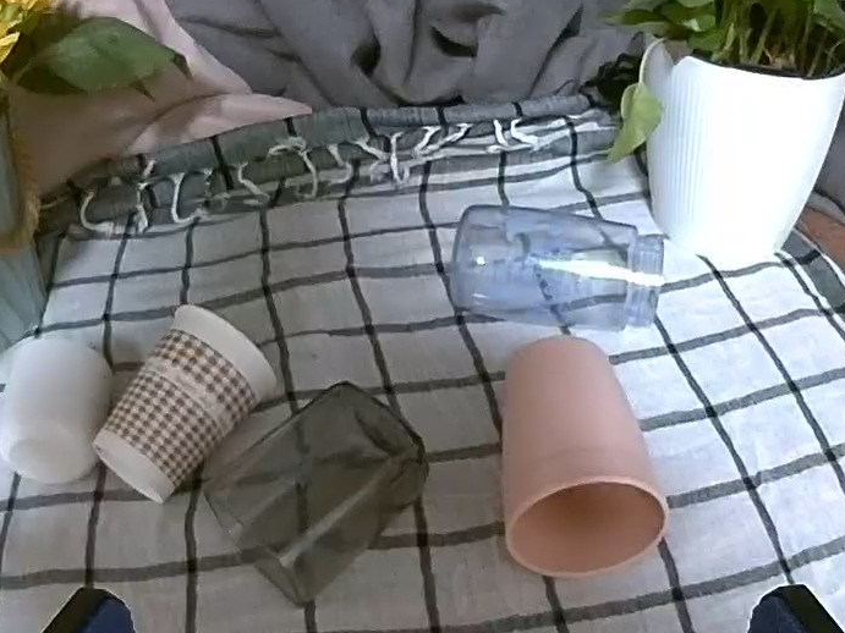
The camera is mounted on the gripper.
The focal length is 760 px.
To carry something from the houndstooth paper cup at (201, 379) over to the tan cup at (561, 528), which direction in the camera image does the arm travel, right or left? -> Right.
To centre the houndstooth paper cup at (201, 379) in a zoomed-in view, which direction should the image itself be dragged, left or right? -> Right.
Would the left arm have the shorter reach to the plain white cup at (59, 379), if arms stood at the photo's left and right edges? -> Yes.
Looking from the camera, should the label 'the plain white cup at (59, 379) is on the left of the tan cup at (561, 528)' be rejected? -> No.
